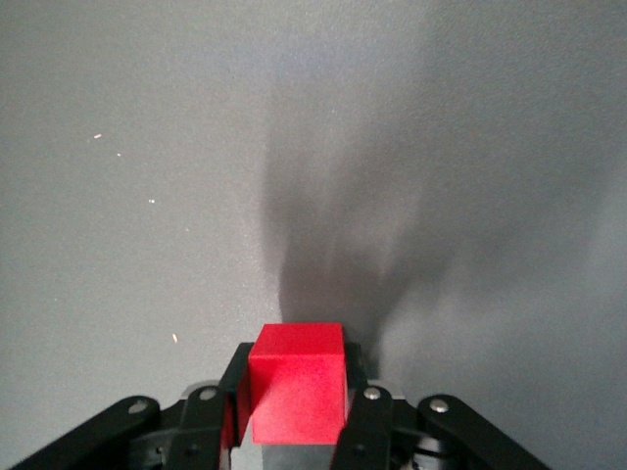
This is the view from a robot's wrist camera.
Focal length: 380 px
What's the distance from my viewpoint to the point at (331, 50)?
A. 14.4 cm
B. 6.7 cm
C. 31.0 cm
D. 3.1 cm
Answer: A. 14.4 cm
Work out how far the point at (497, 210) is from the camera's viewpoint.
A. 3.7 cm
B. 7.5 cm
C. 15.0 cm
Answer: C. 15.0 cm
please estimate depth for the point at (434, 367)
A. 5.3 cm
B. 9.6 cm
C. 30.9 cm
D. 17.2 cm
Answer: D. 17.2 cm
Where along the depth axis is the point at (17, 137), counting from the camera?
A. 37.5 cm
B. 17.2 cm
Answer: B. 17.2 cm
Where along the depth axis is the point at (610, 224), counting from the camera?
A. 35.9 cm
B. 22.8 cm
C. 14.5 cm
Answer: C. 14.5 cm
